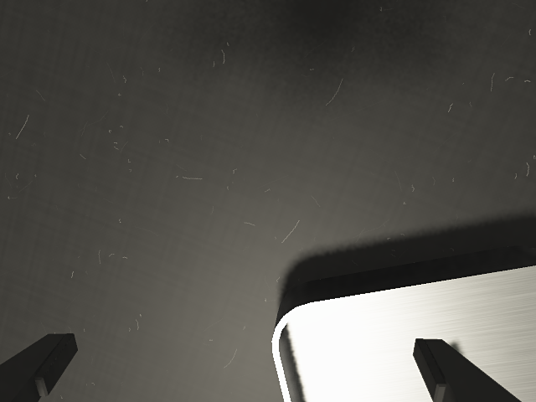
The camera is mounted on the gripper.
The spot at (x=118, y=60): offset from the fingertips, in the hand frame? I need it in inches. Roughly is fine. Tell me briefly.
4 in left, 3 in up and 7 in forward.
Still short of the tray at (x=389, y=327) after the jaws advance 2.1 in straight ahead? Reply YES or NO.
YES
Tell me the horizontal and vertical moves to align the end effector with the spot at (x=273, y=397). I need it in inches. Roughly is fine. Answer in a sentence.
Move the gripper 0 in right and 6 in down.
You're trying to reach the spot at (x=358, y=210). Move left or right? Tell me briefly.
Right, that's it.
